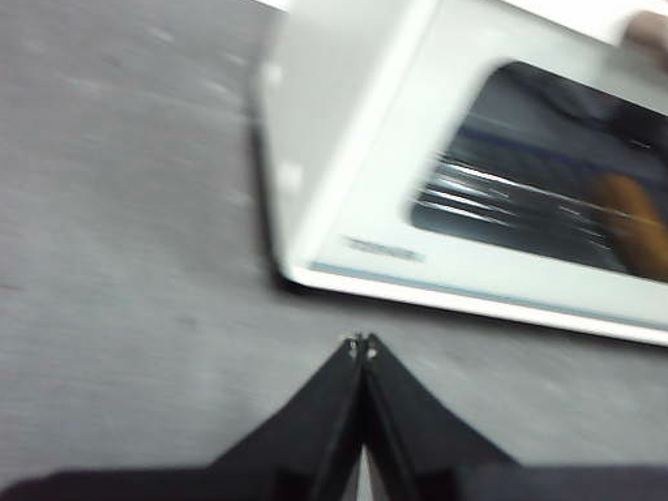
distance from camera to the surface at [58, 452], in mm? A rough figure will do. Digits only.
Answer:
208
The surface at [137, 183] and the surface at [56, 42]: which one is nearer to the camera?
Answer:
surface at [137, 183]
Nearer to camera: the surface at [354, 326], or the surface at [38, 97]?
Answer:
surface at [354, 326]
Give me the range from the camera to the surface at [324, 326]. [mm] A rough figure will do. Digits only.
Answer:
304
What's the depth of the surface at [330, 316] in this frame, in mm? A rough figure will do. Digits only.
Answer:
311
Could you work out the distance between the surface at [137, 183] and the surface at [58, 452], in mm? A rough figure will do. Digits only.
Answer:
166
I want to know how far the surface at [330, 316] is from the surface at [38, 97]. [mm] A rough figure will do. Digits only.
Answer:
222
